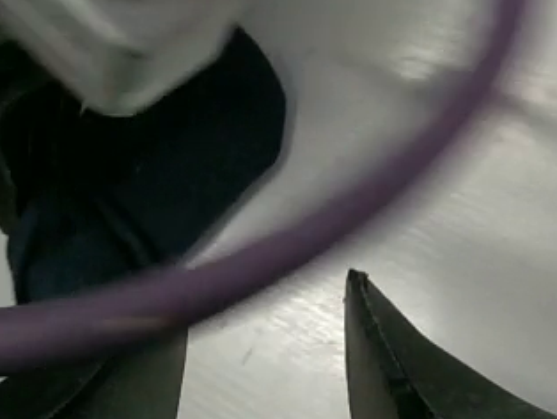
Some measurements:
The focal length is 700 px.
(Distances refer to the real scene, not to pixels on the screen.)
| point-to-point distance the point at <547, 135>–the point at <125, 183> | 15.8 centimetres. |
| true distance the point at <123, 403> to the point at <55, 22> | 8.5 centimetres. |
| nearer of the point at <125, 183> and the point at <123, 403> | The point at <123, 403>. |
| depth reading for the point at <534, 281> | 21.6 centimetres. |
